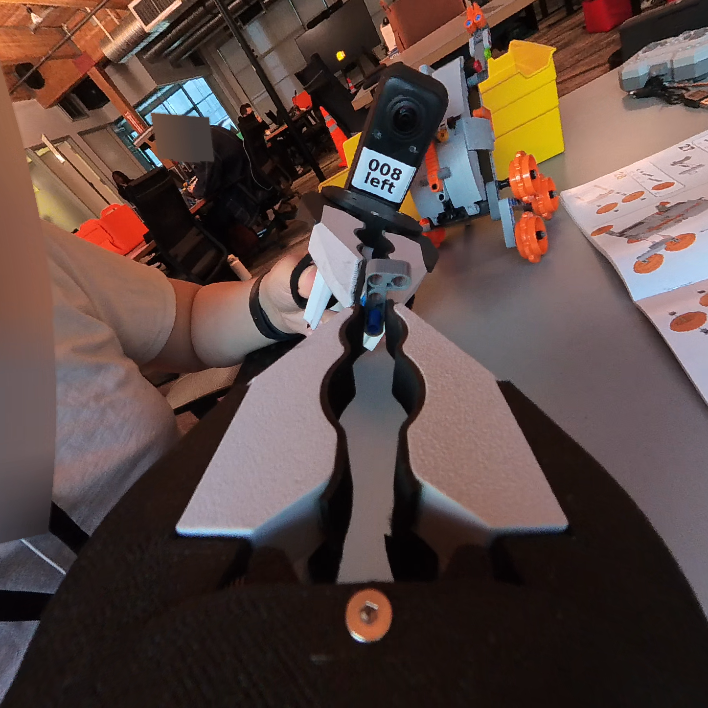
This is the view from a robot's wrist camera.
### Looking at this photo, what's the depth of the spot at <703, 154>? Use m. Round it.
0.29 metres

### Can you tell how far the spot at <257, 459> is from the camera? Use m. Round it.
0.08 metres

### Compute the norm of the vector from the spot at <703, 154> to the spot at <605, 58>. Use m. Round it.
3.66 metres

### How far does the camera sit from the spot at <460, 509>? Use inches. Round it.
3 inches

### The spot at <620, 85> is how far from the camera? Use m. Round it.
0.44 metres

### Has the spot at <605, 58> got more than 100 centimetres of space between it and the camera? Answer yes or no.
Yes

